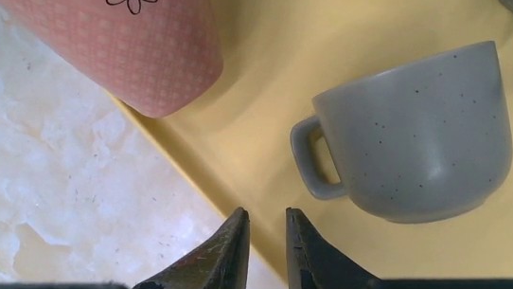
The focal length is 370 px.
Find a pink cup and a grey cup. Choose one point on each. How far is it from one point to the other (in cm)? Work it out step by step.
Pink cup: at (116, 0), depth ~ 10.7 cm
Grey cup: at (416, 133), depth ~ 11.3 cm
Difference across the image ~ 9.7 cm
Depth difference = 11.3 - 10.7 = 0.6 cm
Total distance = sqrt(difference across the image**2 + depth difference**2) = sqrt(9.7**2 + 0.6**2) = 9.7 cm
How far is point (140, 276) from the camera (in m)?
0.19
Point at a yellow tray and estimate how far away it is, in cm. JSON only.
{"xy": [306, 28], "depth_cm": 17.5}
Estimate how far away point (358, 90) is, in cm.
11.7
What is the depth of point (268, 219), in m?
0.18
